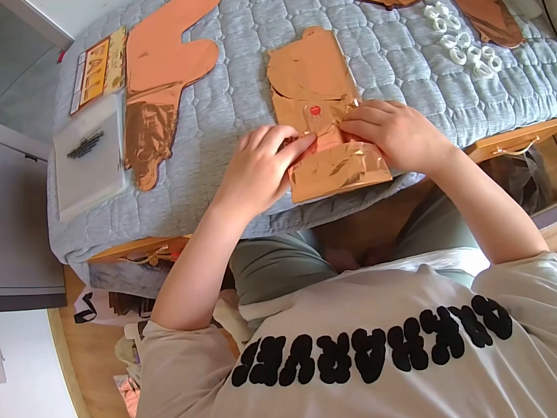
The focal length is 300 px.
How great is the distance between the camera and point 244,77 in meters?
0.454

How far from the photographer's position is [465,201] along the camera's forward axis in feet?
1.104

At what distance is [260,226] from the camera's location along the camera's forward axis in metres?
0.557

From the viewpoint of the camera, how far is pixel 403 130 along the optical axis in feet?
1.107

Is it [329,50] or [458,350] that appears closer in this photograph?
[458,350]

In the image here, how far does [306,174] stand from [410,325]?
21.8 centimetres

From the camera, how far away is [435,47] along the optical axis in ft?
1.274

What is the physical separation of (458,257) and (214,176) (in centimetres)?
48.1

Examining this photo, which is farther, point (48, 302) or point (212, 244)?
point (48, 302)

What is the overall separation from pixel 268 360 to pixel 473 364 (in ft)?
0.636

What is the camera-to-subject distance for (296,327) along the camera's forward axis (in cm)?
31.7

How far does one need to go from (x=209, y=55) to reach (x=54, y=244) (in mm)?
500

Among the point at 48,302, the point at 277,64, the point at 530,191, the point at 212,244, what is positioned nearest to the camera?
the point at 212,244

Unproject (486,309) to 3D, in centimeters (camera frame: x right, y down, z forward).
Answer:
(21.1, 10.4, 23.8)

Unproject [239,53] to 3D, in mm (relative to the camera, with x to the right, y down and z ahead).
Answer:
(-68, -265, 463)

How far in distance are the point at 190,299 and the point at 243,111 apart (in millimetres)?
292

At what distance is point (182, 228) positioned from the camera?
469mm

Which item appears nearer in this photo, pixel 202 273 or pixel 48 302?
pixel 202 273

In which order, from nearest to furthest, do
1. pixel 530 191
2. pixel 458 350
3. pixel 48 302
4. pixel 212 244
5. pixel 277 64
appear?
pixel 458 350, pixel 212 244, pixel 277 64, pixel 530 191, pixel 48 302

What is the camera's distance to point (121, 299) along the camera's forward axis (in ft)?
3.649

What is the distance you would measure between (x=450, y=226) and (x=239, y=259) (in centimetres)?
46.0

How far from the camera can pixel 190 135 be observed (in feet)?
1.510

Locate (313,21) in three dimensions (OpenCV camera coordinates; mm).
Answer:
(61, -326, 446)
